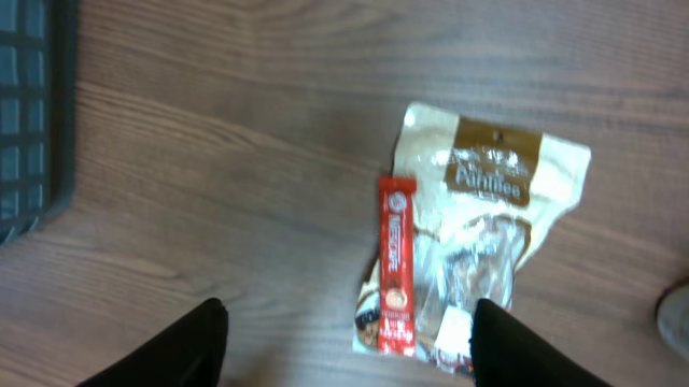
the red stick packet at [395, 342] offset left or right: Right: 0.04m
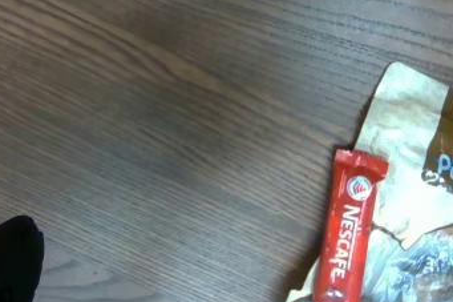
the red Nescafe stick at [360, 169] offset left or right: Right: 0.06m
